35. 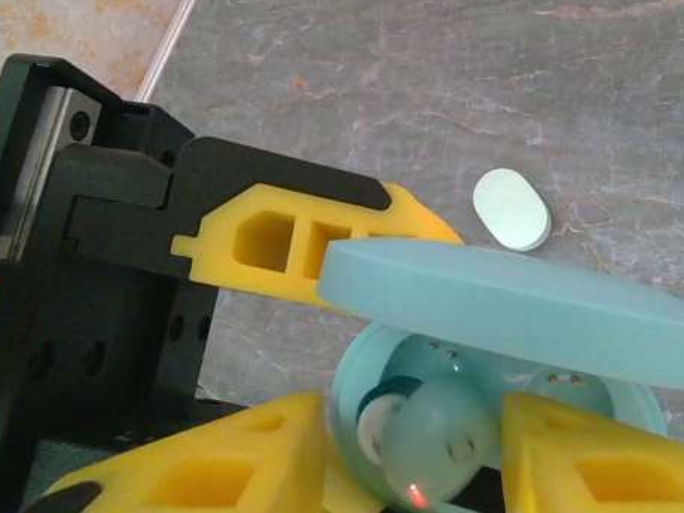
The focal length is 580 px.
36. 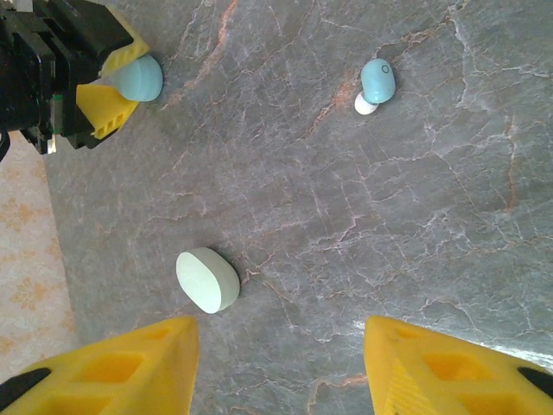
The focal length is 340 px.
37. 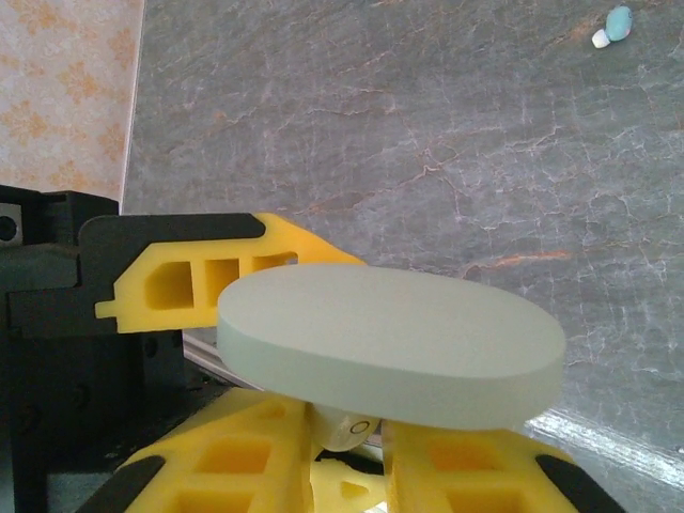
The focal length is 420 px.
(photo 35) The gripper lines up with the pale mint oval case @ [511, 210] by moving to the right.
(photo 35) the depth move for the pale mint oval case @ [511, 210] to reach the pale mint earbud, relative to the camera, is closer
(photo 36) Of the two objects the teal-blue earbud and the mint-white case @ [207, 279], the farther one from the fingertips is the mint-white case.
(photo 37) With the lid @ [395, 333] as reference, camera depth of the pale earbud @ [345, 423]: farther.
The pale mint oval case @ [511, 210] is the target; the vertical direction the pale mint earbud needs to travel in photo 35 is up.
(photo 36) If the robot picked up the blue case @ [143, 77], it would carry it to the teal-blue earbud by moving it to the right in the frame.
